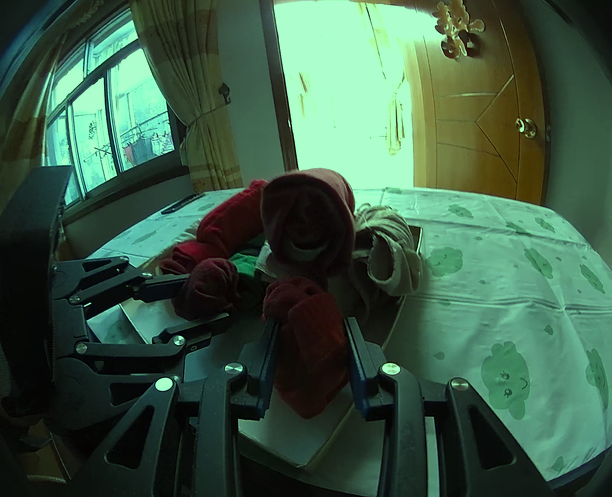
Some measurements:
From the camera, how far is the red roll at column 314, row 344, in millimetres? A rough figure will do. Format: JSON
{"value_mm": 99}
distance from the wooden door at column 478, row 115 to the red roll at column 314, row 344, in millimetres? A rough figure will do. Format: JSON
{"value_mm": 969}
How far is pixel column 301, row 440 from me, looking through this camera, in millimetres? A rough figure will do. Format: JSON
{"value_mm": 96}
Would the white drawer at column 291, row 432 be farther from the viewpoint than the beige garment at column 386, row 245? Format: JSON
{"value": false}
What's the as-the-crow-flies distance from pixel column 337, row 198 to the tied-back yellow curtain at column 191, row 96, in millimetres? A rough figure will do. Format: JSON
{"value_mm": 1178}
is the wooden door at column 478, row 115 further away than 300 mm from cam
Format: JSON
{"value": true}
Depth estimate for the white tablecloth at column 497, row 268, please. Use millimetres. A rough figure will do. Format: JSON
{"value_mm": 199}
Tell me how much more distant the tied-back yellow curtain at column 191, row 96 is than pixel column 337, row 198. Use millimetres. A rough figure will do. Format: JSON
{"value_mm": 687}
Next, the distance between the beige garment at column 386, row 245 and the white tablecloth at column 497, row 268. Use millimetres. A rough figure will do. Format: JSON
{"value_mm": 165}
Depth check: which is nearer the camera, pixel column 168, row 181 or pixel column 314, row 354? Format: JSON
{"value": "pixel column 314, row 354"}
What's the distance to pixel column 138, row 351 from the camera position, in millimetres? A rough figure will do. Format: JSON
{"value_mm": 100}
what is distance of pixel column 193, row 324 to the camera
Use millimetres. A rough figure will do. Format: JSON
{"value_mm": 143}
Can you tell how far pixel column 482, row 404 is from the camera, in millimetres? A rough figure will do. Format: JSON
{"value_mm": 50}
